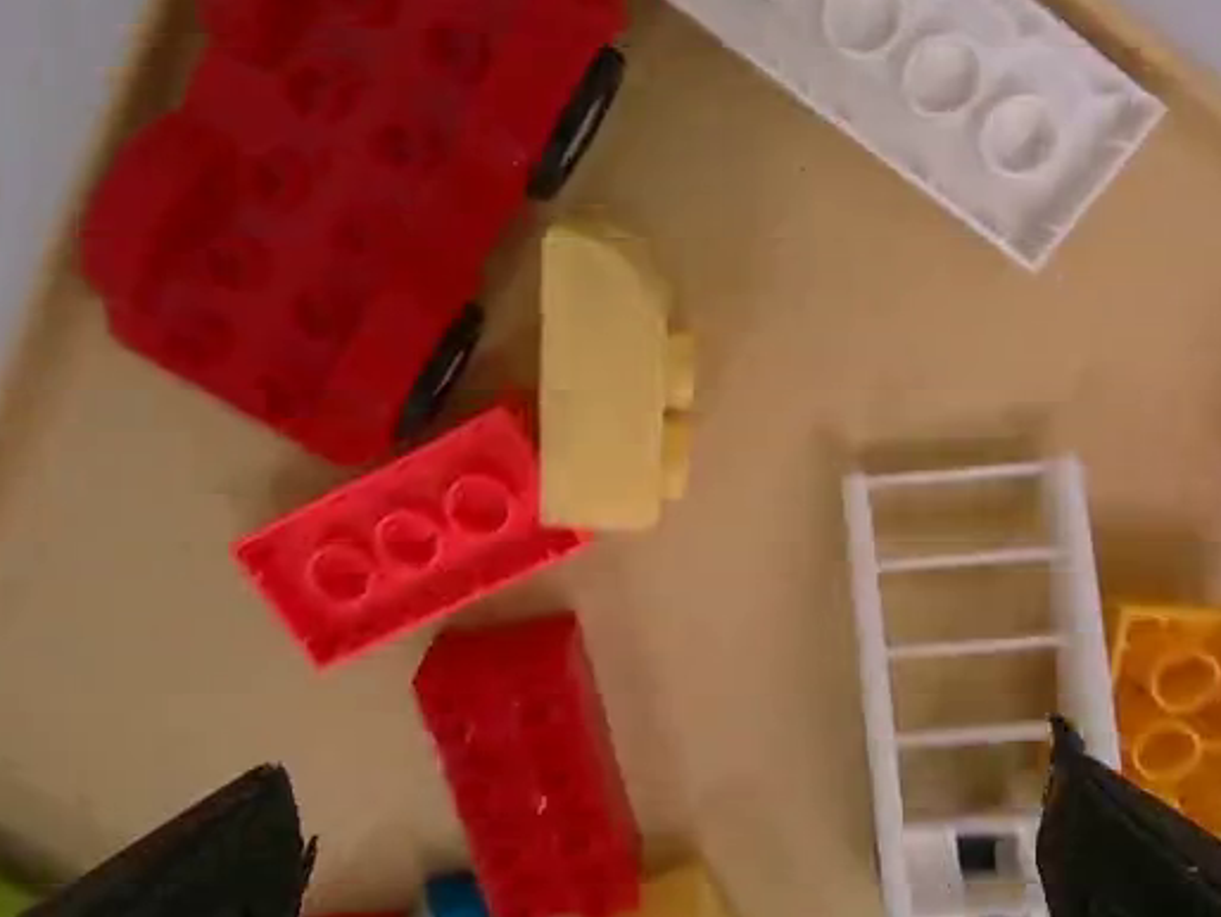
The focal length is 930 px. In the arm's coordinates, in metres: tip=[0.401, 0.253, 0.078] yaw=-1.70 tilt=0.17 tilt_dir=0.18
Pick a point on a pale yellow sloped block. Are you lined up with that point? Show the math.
Pale yellow sloped block: at (604, 371)
Going straight down, the gripper lands at: (694, 500)
Gap right in the picture ≈ -0.013 m
Gap up in the picture ≈ 0.034 m
Picture right, in the arm's axes = (cos(yaw), sin(yaw)) = (cos(-1.70), sin(-1.70)) = (-0.129, -0.992)
Picture up, in the arm's axes = (-sin(yaw), cos(yaw)) = (0.992, -0.129)
Move = gap right * picture right + gap up * picture up = -0.013 * (-0.129, -0.992) + 0.034 * (0.992, -0.129) = (0.035, 0.009) m
New position = tip + move = (0.401, 0.253) + (0.035, 0.009) = (0.436, 0.262) m
Length of the move = sqrt(0.035^2 + 0.009^2) = 0.036 m
Lined up (within 0.02 m)? 0.036 >= 0.02, so no
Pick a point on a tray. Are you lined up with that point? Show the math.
Tray: at (766, 371)
Going straight down, the gripper lands at: (694, 500)
Gap right in the picture ≈ 0.014 m
Gap up in the picture ≈ 0.027 m
Picture right, in the arm's axes = (cos(yaw), sin(yaw)) = (cos(-1.70), sin(-1.70)) = (-0.129, -0.992)
Picture up, in the arm's axes = (-sin(yaw), cos(yaw)) = (0.992, -0.129)
Move = gap right * picture right + gap up * picture up = 0.014 * (-0.129, -0.992) + 0.027 * (0.992, -0.129) = (0.025, -0.017) m
New position = tip + move = (0.401, 0.253) + (0.025, -0.017) = (0.426, 0.236) m
Length of the move = sqrt(0.025^2 + (-0.017)^2) = 0.030 m
Lined up (within 0.02 m)? 0.030 >= 0.02, so no
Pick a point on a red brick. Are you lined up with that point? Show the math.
Red brick: at (414, 533)
Going straight down, the gripper lands at: (694, 500)
Gap right in the picture ≈ -0.054 m
Gap up in the picture ≈ -0.002 m
Picture right, in the arm's axes = (cos(yaw), sin(yaw)) = (cos(-1.70), sin(-1.70)) = (-0.129, -0.992)
Picture up, in the arm's axes = (-sin(yaw), cos(yaw)) = (0.992, -0.129)
Move = gap right * picture right + gap up * picture up = -0.054 * (-0.129, -0.992) + (-0.002) * (0.992, -0.129) = (0.005, 0.054) m
New position = tip + move = (0.401, 0.253) + (0.005, 0.054) = (0.406, 0.307) m
Length of the move = sqrt(0.005^2 + 0.054^2) = 0.054 m
Lined up (within 0.02 m)? 0.054 >= 0.02, so no
